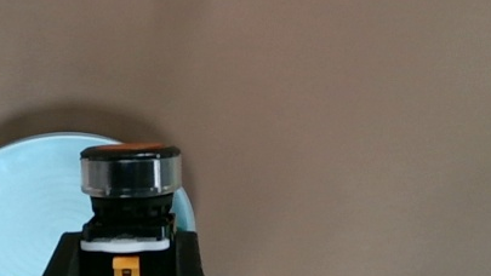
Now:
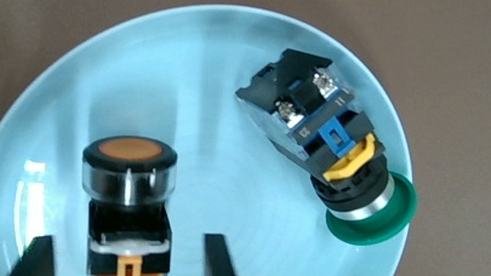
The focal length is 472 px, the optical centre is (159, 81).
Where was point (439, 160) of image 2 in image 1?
[222, 223]
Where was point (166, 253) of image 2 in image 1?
moved
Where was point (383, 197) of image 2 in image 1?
hidden
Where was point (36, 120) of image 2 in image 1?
out of view
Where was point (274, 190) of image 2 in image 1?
hidden
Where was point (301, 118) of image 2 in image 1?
hidden
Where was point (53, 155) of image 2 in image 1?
out of view
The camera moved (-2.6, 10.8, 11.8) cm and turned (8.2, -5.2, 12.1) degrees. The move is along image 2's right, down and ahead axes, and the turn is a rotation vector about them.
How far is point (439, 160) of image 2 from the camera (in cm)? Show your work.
Same point in image 1: (222, 223)
Lens distortion: small
With the camera's turn undone = (222, 223) rotated by (-8.2, 5.2, -12.1) degrees = (309, 281)
Parallax in x = 309 - 439 = -130 px
Pixels from centre = 309 - 159 = 150 px
Depth = (focal length * move right - pixels from centre * move ahead) / parallax = (472 * (-2.6) - 150 * 11.8) / (-130) = (-1227.2 - 1770) / (-130) = -2997.2 / (-130) = 23.1 cm
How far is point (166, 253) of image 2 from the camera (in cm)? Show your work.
Same point in image 1: it moved, so can't triangulate
Estimated depth ≈ 16.6 cm
